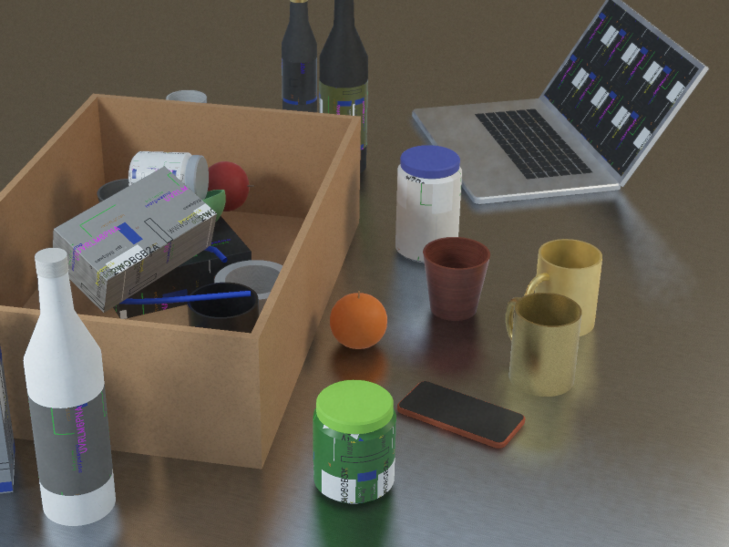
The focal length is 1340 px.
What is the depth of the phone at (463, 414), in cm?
163.1
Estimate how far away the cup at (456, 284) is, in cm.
180.8
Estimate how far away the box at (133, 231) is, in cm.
159.9
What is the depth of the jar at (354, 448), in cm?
141.6
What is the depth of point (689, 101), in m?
2.417
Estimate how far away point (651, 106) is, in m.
2.096
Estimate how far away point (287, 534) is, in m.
1.384
